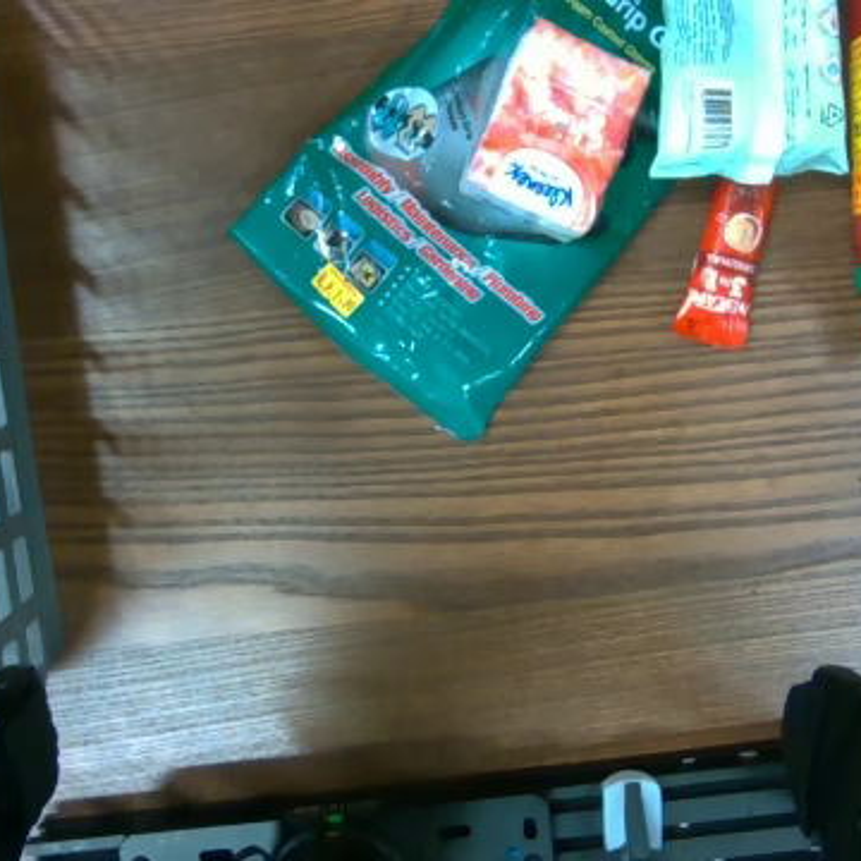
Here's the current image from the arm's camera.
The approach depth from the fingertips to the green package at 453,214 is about 26.3 centimetres.
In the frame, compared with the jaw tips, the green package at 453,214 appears higher.
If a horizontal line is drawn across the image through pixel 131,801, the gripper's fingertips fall above it.
